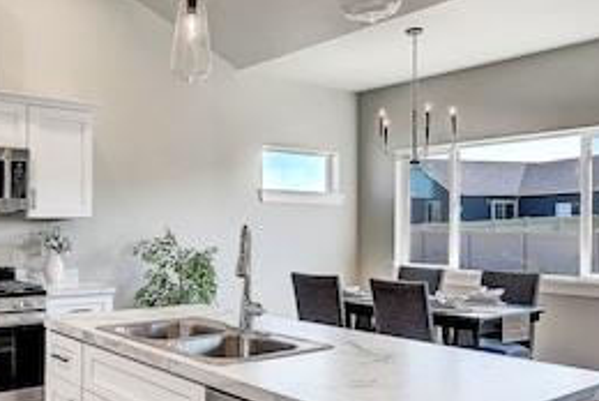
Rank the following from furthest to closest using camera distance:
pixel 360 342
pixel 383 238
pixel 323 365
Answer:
pixel 383 238
pixel 360 342
pixel 323 365

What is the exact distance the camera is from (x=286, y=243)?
6.48 metres

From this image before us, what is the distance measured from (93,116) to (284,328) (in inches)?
109

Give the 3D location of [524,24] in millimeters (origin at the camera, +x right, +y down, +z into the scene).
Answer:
(1510, -1225, 5217)

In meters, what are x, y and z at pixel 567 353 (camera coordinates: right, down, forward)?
(2.10, 1.28, 5.74)

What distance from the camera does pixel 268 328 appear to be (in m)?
2.52

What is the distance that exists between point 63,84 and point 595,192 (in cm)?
433

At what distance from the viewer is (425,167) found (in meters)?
6.86

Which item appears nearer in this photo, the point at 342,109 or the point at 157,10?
the point at 157,10

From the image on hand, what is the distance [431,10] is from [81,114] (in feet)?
8.28

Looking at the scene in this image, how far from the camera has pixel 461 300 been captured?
15.7ft

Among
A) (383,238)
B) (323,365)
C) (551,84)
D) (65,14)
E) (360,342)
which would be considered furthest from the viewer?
(383,238)

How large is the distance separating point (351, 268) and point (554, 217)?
6.63 feet

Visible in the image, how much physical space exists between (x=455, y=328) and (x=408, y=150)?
267 cm

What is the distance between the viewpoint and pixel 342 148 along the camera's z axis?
714cm

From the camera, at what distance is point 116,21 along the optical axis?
17.1ft

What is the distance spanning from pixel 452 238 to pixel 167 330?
4.46 meters

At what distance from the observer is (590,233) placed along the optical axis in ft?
19.1

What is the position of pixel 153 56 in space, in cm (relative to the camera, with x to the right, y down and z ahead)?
(-128, -123, 547)

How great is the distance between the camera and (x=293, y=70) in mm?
6273

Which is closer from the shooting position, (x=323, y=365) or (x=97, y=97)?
(x=323, y=365)

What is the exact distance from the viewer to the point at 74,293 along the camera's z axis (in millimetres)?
4110

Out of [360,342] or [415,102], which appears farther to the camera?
[415,102]
